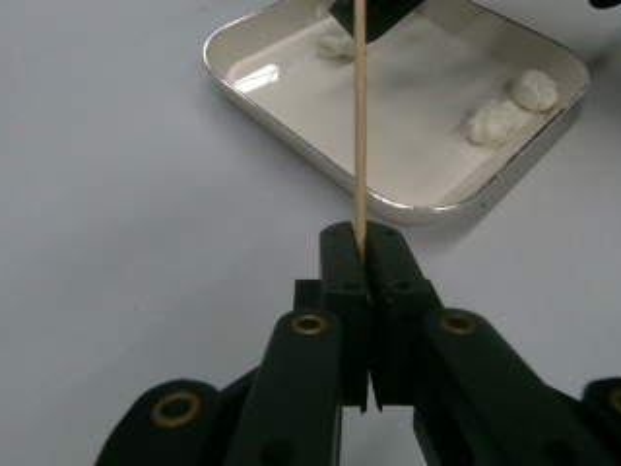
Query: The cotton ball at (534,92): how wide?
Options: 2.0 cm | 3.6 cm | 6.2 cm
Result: 2.0 cm
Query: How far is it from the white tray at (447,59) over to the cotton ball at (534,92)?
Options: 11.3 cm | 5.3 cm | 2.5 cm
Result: 5.3 cm
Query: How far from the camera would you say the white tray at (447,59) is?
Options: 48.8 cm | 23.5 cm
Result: 23.5 cm
